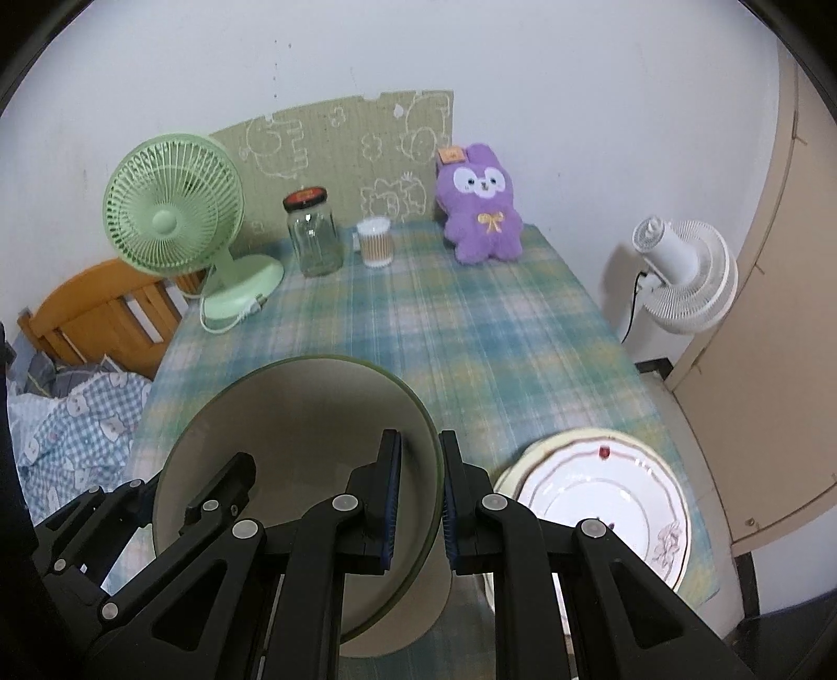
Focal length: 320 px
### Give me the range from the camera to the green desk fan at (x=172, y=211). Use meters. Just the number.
0.282

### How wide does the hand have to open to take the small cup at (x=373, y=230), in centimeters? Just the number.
5.4

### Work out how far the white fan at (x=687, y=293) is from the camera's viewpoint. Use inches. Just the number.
20.1

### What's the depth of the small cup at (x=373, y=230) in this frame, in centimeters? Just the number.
47.9

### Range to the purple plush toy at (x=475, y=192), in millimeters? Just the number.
470

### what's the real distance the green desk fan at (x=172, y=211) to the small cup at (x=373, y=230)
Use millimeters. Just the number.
306

